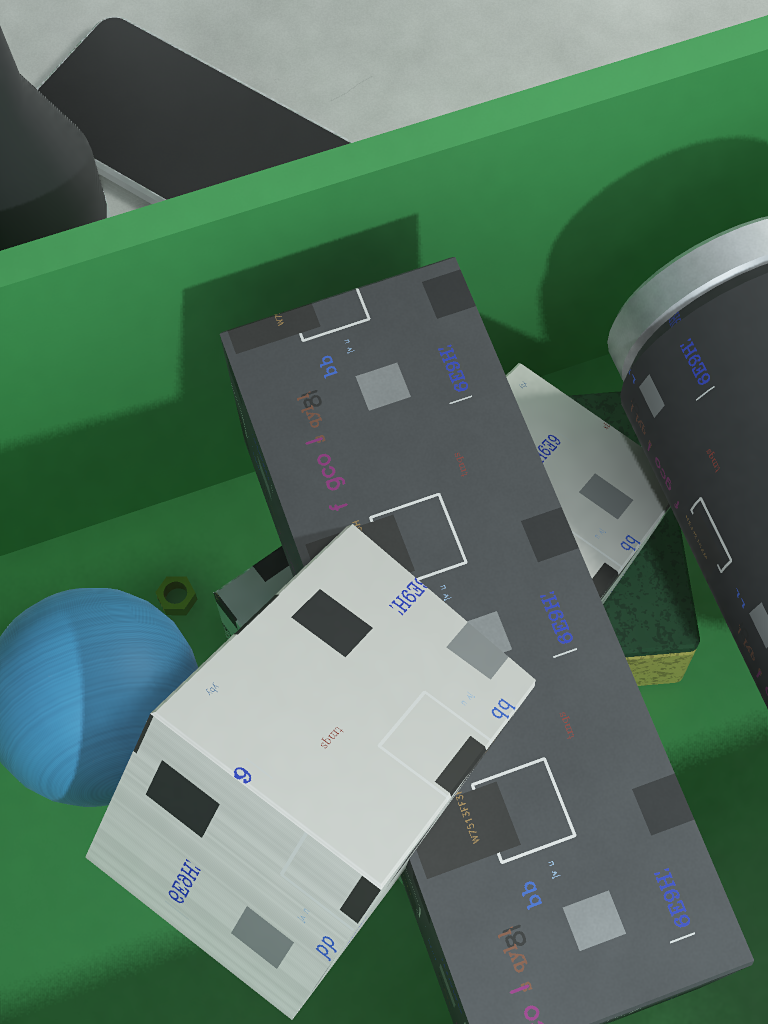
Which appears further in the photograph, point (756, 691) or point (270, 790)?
point (756, 691)

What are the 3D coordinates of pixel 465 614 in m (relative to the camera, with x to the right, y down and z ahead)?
(0.022, 0.027, 0.440)

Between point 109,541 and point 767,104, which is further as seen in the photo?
point 109,541

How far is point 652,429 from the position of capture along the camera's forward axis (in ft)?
1.582

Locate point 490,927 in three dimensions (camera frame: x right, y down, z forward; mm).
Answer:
(27, 104, 412)

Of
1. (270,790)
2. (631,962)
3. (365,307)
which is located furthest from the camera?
(365,307)

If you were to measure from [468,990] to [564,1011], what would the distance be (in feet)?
0.079

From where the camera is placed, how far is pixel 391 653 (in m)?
0.421

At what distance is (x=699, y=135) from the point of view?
0.531 meters

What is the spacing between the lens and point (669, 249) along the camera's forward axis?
0.592 meters

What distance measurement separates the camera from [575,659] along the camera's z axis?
17.16 inches

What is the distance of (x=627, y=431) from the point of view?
59.1cm

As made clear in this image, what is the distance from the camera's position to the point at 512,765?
1.398 feet

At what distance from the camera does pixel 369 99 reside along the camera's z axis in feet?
2.315

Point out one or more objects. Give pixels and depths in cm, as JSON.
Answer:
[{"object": "nut", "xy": [172, 585], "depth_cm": 60.8}, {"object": "ball", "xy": [84, 689], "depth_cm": 42.4}]

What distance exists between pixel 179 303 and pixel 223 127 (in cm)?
20.5

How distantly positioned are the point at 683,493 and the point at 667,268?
65mm

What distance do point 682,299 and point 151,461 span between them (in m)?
0.213
